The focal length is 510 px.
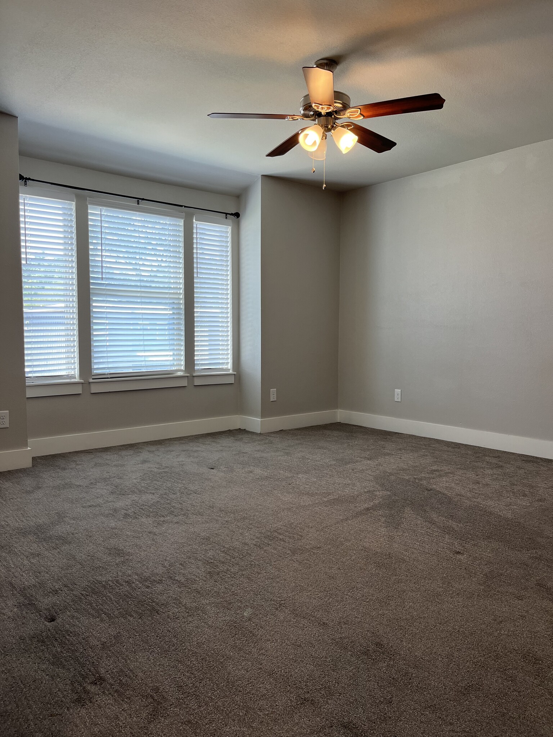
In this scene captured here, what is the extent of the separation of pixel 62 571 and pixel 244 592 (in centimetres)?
81

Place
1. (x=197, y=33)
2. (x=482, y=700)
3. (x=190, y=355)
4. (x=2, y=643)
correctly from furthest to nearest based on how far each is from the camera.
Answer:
1. (x=190, y=355)
2. (x=197, y=33)
3. (x=2, y=643)
4. (x=482, y=700)

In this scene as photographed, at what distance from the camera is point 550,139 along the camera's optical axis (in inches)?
160

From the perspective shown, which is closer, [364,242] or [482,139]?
[482,139]

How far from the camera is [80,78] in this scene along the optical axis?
3113 millimetres

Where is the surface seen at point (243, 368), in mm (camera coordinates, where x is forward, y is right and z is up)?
(5531, -360, 2)

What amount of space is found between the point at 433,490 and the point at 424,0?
2.71 m

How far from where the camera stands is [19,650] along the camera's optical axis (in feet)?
5.37

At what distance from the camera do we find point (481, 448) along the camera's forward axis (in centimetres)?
455

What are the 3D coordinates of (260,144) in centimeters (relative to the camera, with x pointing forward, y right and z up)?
(422, -13, 185)

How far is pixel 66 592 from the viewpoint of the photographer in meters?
2.01

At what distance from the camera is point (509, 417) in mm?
4445

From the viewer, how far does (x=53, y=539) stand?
2555 millimetres

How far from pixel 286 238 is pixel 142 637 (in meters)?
4.34

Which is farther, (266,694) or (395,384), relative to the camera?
(395,384)

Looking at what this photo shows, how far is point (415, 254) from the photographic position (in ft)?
16.9

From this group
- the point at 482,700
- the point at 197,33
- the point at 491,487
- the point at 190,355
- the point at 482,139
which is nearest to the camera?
the point at 482,700

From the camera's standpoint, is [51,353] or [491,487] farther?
[51,353]

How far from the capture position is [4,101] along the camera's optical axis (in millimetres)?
3436

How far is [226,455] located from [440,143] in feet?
10.2

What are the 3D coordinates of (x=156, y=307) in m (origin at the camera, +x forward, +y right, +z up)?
(4.99, -1.17, 0.59)

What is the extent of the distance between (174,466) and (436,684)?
279cm

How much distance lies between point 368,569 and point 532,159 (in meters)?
3.68
